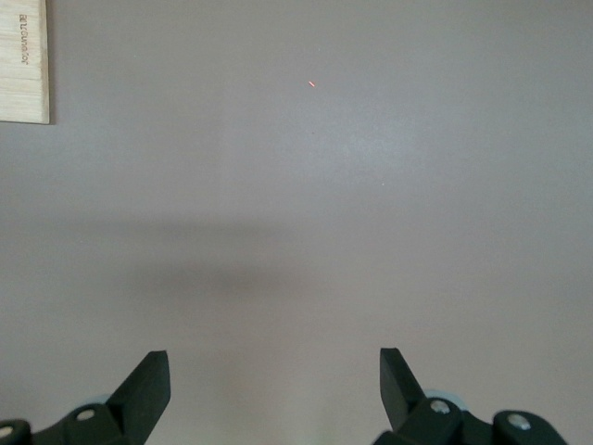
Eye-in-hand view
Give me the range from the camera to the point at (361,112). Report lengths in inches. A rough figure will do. 22 in, roughly.
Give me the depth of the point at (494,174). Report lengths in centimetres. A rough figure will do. It's about 58 cm away.
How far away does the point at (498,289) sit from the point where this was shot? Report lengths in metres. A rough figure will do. 0.61 m.
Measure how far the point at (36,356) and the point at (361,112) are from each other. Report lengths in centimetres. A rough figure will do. It's about 69 cm.
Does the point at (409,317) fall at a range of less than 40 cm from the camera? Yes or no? no
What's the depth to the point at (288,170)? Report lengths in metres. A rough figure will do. Its depth is about 0.58 m.
